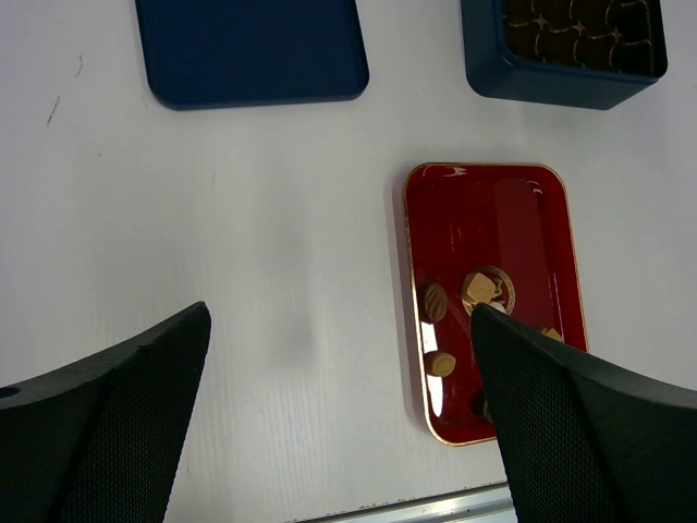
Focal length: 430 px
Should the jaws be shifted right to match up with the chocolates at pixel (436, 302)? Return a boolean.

true

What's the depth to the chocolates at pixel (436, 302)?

36 cm

